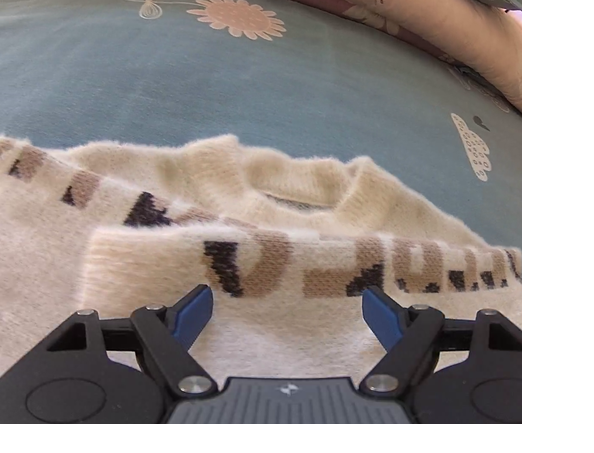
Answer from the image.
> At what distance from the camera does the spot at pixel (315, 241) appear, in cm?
18.5
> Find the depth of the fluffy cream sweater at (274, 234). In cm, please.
18.0
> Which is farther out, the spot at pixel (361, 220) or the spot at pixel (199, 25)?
spot at pixel (199, 25)
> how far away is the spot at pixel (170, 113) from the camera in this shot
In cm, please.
26.1
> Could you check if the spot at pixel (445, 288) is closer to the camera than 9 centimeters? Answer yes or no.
no
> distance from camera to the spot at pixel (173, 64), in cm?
30.1
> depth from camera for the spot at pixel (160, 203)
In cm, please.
18.9
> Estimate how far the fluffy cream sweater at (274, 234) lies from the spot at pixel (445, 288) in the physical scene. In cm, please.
13.4
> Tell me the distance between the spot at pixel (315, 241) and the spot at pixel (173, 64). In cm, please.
24.3
